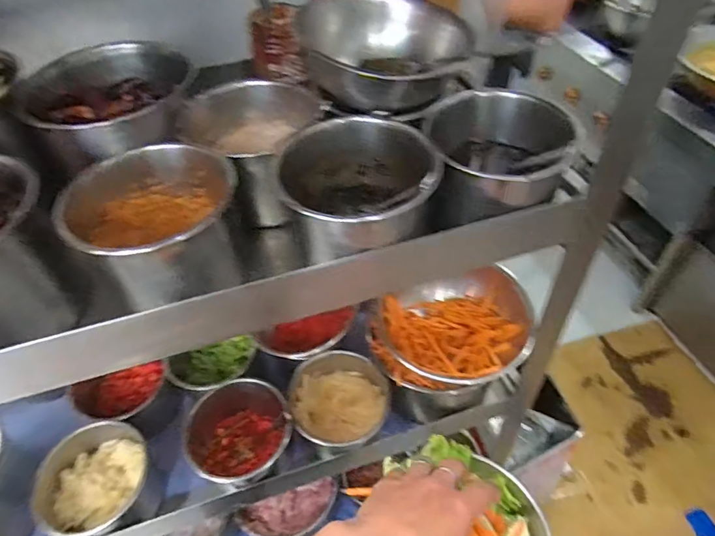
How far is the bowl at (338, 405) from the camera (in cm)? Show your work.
Endpoints: (287, 400), (390, 400)
Actual span: about 12.8 cm
Apparent span = 390 - 287 = 103 px
Focal length: about 490 px
Depth = focal length * actual span / apparent span = 490 * 12.8 / 103 = 60.9 cm
